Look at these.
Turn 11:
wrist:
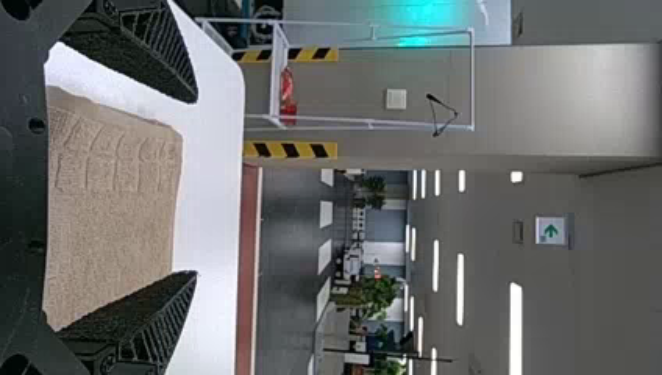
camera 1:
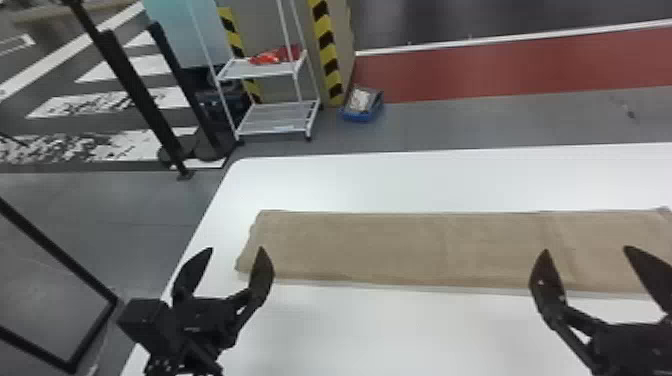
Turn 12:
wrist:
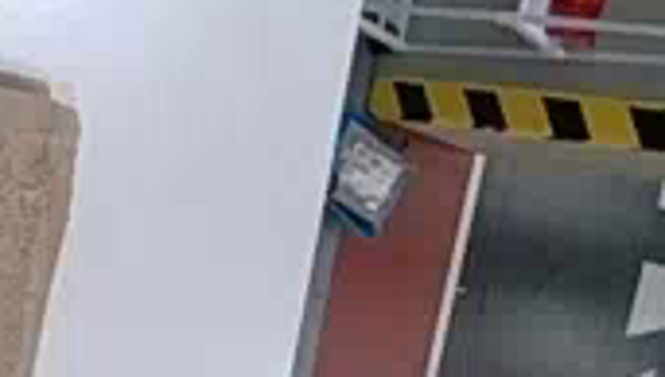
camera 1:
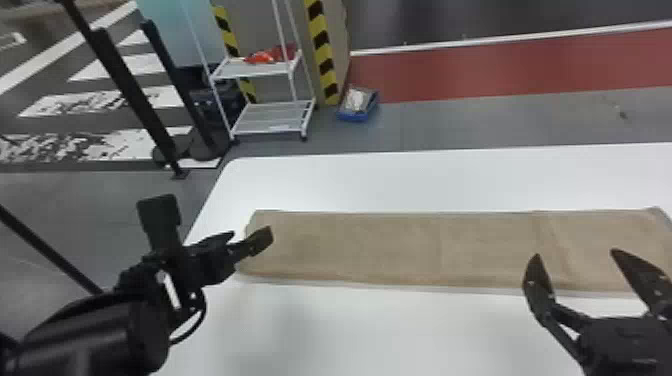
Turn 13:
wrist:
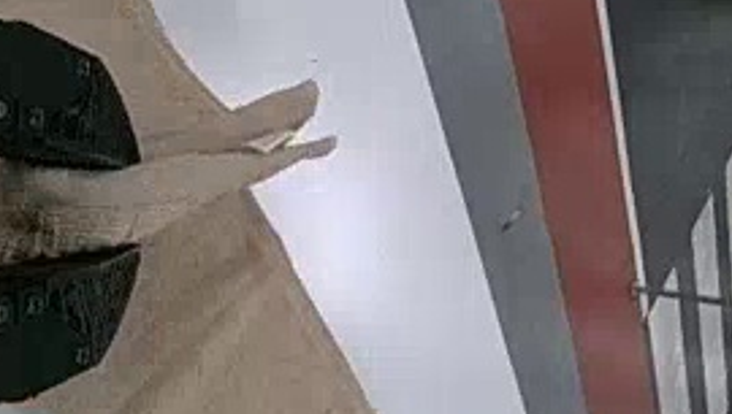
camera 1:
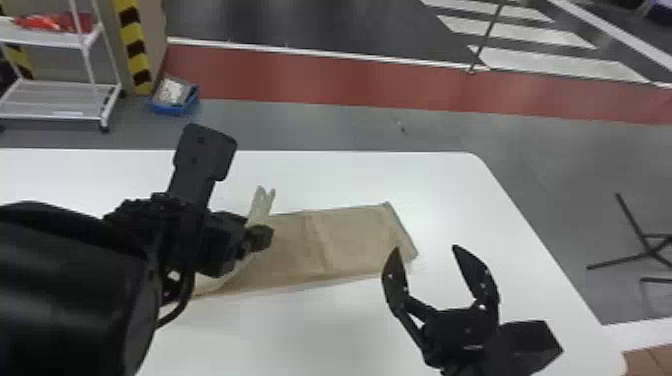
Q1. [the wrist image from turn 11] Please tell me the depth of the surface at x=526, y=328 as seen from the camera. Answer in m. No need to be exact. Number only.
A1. 3.5

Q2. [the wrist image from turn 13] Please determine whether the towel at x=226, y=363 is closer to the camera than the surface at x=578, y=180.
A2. Yep

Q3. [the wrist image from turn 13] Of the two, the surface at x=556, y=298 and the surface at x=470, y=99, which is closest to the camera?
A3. surface at x=470, y=99

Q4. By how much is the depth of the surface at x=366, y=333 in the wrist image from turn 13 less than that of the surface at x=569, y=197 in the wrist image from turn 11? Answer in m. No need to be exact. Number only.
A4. 2.4

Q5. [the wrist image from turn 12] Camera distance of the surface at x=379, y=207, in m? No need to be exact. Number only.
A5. 2.1

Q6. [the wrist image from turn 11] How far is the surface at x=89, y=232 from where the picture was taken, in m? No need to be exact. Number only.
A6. 0.3

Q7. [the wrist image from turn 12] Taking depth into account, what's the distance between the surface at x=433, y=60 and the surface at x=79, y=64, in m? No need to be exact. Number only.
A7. 1.9

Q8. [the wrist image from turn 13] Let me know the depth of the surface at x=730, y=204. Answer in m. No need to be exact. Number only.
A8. 4.8

